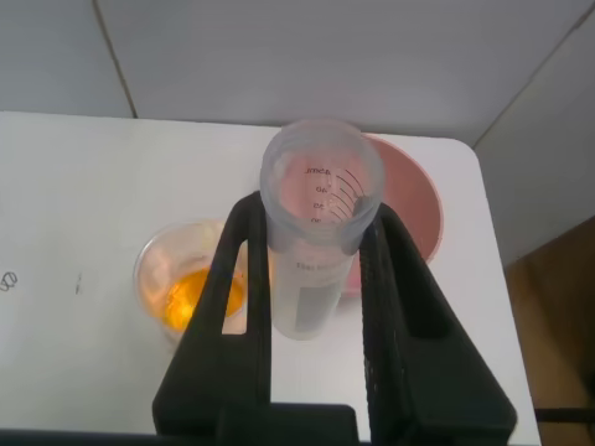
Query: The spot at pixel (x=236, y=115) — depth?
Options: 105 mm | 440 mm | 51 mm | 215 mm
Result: 440 mm
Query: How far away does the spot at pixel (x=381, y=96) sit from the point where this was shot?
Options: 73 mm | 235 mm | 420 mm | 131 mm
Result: 420 mm
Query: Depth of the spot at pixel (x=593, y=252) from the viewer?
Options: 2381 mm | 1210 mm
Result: 1210 mm
